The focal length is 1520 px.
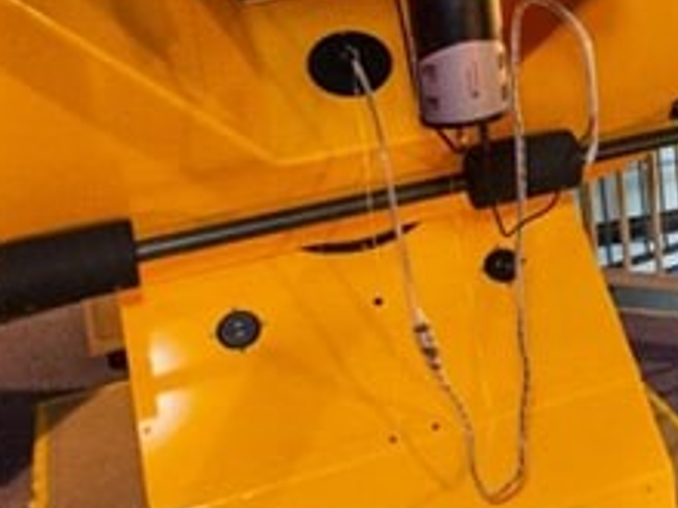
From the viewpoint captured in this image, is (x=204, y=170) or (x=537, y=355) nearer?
(x=204, y=170)

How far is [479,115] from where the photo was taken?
218 cm

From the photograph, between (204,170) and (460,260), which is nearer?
(204,170)

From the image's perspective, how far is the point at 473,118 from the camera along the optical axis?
2184 millimetres

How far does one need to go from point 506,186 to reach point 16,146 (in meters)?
0.83

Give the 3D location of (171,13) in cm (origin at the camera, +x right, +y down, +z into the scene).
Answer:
(-26, -38, 242)

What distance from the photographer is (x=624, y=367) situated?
2.84 meters

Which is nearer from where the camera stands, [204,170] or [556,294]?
[204,170]

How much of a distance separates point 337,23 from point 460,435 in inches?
30.4

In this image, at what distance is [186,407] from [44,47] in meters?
0.82

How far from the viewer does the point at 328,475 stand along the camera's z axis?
2.67 m

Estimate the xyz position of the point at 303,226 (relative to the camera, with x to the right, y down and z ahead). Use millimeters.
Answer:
(-57, -47, 2563)

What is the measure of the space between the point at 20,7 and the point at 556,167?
1.00 meters

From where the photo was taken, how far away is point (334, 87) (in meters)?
2.50

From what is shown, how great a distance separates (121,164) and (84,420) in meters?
1.91

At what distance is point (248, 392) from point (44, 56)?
833 millimetres

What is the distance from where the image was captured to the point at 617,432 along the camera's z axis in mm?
2778

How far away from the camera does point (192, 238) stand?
97.9 inches

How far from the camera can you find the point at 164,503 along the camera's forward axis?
260 cm

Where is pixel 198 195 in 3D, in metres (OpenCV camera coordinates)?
(-0.22, -0.09, 2.43)

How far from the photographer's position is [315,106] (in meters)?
2.49
